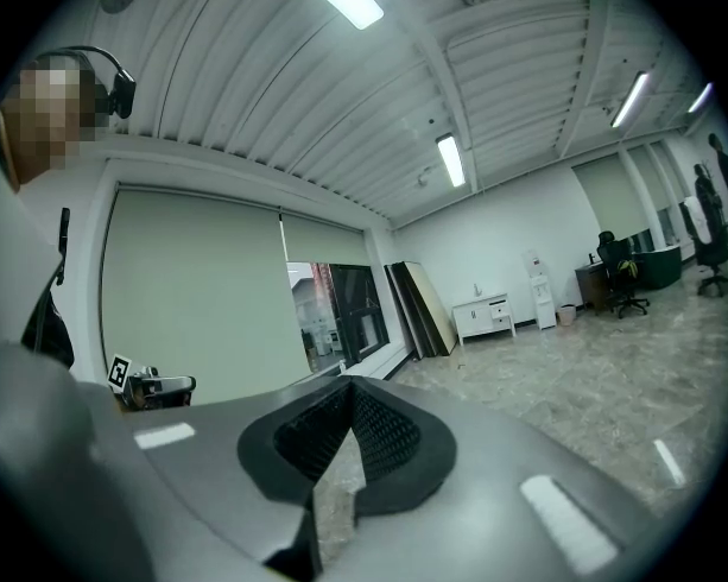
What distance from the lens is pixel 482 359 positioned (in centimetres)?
230.0

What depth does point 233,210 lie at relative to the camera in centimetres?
156.7

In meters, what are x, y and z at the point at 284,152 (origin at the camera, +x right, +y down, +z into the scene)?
(-0.851, -1.518, 1.564)

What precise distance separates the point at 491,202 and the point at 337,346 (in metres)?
3.971

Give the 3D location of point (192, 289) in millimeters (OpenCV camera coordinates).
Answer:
(-1449, -12, 1161)

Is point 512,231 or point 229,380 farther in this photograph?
point 512,231

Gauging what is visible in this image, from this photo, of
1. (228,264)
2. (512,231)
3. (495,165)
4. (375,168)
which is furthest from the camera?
(512,231)

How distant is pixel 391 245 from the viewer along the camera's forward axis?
13.137ft

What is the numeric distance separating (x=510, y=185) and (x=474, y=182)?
969 mm

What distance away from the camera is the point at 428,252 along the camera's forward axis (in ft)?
12.700

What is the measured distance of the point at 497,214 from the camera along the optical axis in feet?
9.799

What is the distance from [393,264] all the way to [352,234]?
0.969 m

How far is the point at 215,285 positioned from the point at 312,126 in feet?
5.882

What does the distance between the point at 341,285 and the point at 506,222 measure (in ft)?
11.111

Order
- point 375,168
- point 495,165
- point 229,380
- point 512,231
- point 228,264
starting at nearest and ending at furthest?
point 229,380, point 228,264, point 375,168, point 495,165, point 512,231

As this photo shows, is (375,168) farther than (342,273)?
No

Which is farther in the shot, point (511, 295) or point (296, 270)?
point (511, 295)

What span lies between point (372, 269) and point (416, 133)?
2.327m

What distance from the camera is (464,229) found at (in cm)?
338.5

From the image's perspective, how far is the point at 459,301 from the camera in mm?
3578

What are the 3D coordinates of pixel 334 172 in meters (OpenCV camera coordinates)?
(-0.382, -1.583, 2.124)

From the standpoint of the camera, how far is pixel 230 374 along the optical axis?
4.114ft

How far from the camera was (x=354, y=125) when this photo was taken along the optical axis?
145.9 cm
